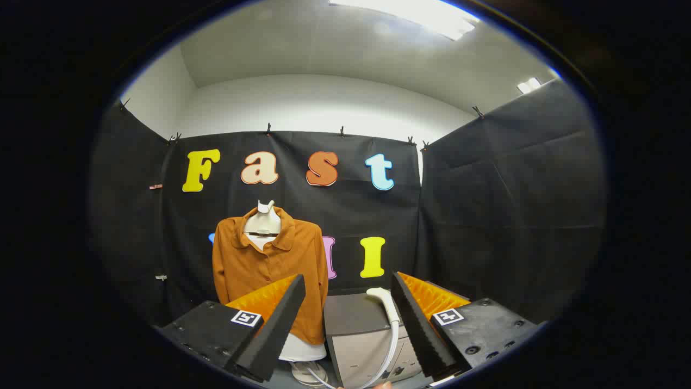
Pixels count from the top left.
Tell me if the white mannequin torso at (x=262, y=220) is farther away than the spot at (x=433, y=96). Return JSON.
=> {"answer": false}
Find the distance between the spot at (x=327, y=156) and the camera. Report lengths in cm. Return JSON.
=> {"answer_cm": 109}
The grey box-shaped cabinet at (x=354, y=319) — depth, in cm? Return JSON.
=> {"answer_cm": 46}
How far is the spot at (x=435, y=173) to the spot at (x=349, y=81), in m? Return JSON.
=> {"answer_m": 1.51}
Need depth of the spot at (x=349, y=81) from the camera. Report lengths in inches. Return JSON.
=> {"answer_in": 64}
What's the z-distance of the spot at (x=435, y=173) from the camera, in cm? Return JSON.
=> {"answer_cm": 110}
